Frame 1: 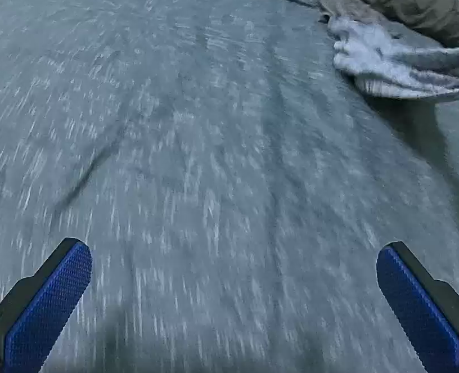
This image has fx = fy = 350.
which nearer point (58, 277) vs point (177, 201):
Point (58, 277)
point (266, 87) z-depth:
35 cm
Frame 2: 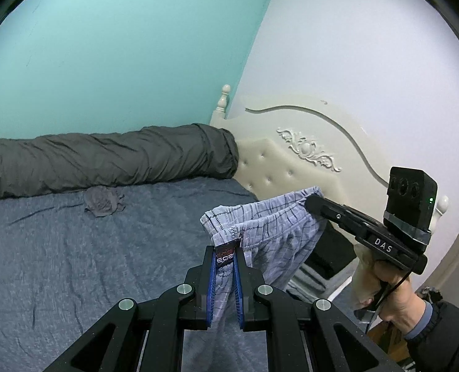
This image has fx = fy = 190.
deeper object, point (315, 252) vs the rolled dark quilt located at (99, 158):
The rolled dark quilt located at (99, 158)
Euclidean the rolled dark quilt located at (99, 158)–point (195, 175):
53 cm
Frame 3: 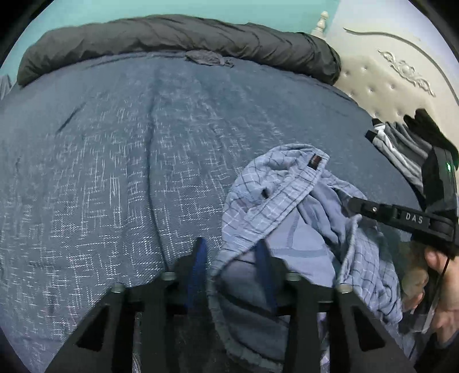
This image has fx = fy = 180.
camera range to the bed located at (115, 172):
14 cm
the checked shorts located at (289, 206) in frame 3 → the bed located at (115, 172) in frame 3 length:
16 cm
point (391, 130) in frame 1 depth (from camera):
38 cm
